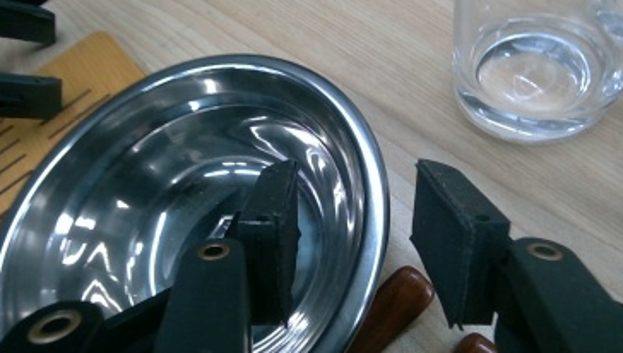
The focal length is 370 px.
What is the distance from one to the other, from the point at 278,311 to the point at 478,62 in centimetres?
12.2

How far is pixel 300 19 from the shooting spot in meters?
0.219

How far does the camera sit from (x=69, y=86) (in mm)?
231

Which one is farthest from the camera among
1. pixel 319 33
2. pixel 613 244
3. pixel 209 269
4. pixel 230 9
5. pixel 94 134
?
pixel 230 9

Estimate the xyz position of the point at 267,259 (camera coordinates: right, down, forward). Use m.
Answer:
(-0.008, 0.016, 0.074)

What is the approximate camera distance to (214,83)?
15.0 centimetres

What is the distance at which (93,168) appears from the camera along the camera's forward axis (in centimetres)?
15.3

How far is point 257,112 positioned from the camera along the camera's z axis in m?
0.150

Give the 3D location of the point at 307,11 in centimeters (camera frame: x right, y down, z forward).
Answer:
(-0.2, -10.0, 22.2)

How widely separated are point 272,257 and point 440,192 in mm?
40

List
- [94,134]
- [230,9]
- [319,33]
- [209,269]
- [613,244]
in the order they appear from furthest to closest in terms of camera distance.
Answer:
[230,9], [319,33], [94,134], [613,244], [209,269]

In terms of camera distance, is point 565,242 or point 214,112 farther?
point 214,112

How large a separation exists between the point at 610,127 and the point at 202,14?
235mm

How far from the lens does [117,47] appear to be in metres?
0.238

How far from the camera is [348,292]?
0.315ft

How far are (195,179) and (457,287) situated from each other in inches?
4.92

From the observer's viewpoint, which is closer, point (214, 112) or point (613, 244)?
point (613, 244)

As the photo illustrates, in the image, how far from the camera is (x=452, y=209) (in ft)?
0.249

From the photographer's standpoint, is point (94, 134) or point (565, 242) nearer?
point (565, 242)

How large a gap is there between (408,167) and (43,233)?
14.2cm

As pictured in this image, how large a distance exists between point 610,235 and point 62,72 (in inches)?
11.77

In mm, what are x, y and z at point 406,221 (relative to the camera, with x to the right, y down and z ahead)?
(38, 18, 146)

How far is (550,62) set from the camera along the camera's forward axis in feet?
0.415
